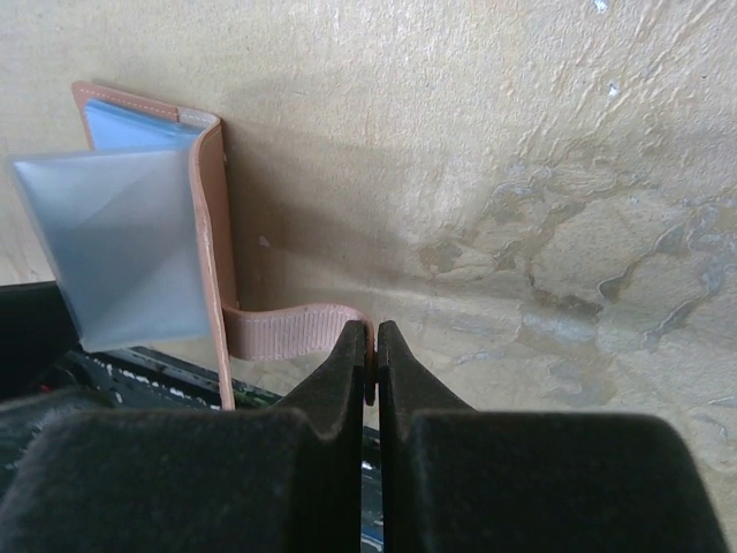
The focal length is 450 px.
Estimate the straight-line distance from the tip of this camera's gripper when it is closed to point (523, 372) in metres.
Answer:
0.060

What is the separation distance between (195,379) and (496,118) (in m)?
0.249

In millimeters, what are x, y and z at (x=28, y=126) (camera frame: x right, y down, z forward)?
(-184, -83, 236)

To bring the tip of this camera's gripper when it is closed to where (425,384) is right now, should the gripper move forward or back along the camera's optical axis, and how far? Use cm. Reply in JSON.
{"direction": "back", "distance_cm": 5.8}

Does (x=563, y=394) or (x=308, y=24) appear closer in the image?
(x=308, y=24)

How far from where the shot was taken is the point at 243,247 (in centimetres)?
20.3

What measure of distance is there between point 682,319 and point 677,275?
15 mm

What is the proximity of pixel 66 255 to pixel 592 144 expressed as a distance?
184 mm

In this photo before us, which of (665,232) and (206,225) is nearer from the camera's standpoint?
(665,232)

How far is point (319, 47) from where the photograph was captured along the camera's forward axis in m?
0.141

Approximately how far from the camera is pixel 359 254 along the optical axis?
17.5cm

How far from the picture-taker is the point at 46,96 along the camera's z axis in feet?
0.710

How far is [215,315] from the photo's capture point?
0.164 metres

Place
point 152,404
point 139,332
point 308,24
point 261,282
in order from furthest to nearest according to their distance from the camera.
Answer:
point 152,404
point 261,282
point 139,332
point 308,24

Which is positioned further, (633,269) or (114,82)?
(114,82)

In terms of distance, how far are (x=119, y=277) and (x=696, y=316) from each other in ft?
0.647

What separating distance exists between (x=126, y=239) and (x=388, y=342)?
110mm

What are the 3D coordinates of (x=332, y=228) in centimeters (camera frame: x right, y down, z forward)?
(-1.7, -2.1, 17.5)

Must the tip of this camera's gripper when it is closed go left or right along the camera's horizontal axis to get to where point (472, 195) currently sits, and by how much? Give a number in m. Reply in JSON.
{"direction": "right", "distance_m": 0.031}

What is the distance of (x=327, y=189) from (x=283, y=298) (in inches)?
2.52

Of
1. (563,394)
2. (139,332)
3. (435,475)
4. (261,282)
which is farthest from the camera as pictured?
(261,282)

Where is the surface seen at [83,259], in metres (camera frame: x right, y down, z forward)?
(-0.111, -0.009, 0.170)

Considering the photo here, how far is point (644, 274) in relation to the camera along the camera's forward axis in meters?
0.129

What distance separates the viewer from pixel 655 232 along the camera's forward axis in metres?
0.122

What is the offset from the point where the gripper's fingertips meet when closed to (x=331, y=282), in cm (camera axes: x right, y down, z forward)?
(-1.8, -1.6, 4.0)

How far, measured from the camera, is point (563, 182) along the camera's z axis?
12.7 centimetres

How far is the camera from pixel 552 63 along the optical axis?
0.375 ft
